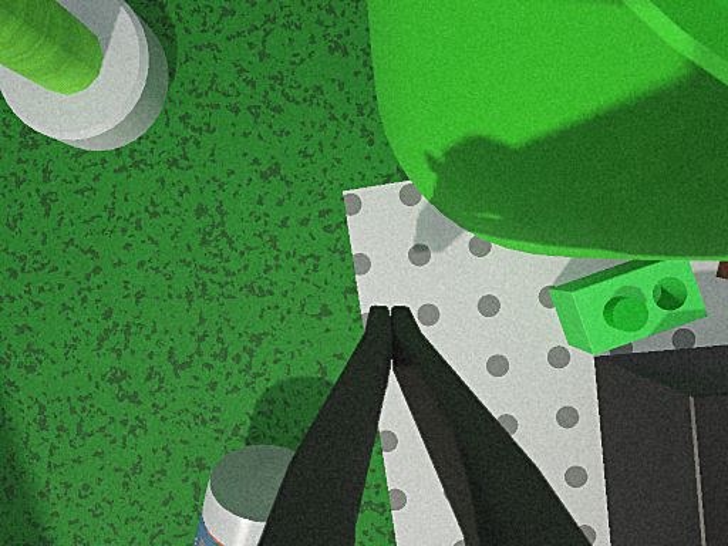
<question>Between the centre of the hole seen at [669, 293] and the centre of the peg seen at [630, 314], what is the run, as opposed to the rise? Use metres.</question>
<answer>0.027 m</answer>
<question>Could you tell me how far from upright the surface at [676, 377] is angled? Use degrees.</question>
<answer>0°</answer>
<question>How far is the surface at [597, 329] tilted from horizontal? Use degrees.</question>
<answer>0°</answer>
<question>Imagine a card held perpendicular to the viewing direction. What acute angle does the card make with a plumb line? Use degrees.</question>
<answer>88°</answer>
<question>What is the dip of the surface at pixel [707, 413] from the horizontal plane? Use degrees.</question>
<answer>0°</answer>
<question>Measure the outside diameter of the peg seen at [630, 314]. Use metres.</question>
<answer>0.018 m</answer>
